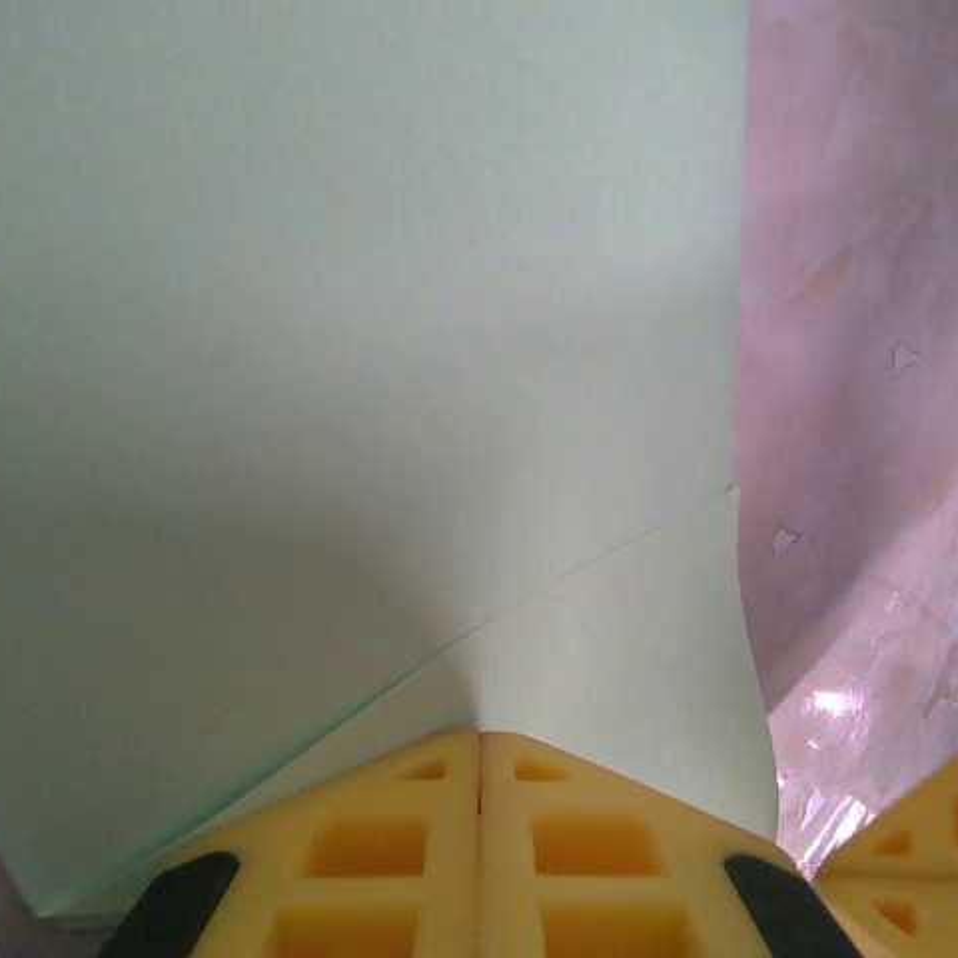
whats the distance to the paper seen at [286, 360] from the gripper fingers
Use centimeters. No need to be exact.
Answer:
6
